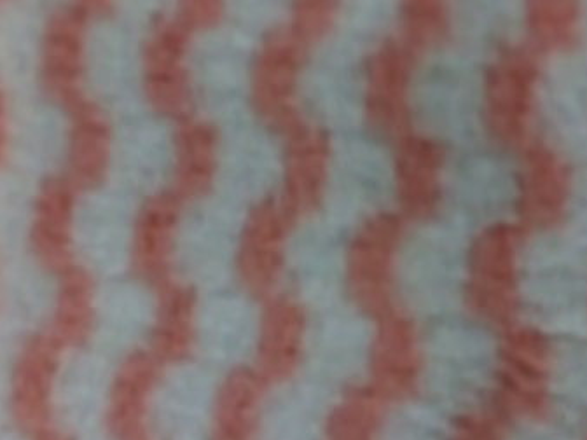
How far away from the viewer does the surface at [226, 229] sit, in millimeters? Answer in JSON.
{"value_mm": 149}
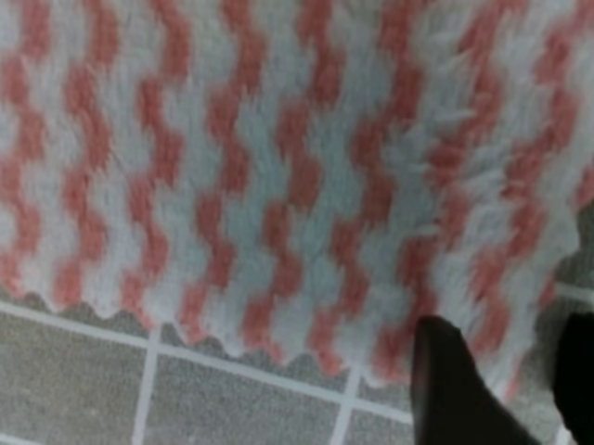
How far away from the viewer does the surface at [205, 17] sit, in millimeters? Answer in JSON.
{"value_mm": 110}
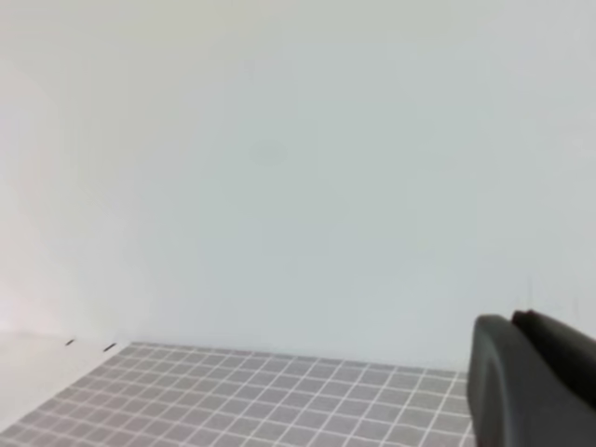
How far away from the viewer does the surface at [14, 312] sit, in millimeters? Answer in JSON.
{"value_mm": 1010}
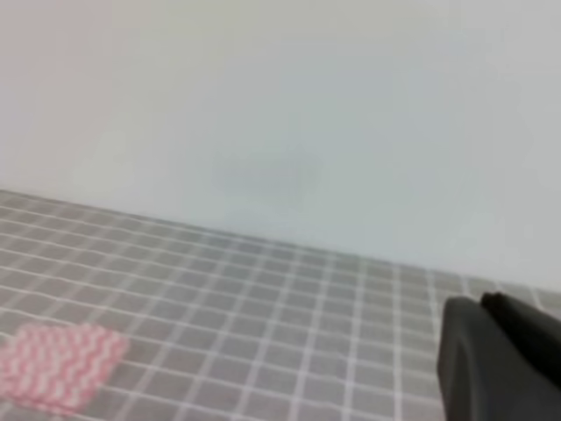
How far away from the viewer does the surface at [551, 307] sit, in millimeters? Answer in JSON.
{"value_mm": 710}
